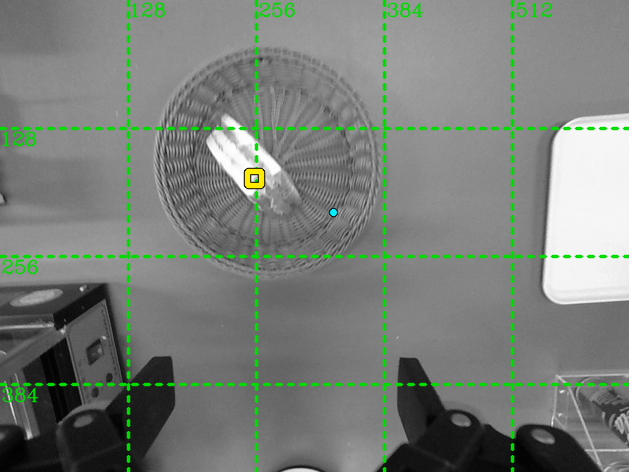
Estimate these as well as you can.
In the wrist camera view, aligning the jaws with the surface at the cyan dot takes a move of 4 centimetres to the right and 3 centimetres up.
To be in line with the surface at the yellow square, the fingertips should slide 5 centimetres to the left.
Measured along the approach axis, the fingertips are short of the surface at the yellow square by 27 centimetres.
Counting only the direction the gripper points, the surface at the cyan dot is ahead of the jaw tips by 38 centimetres.
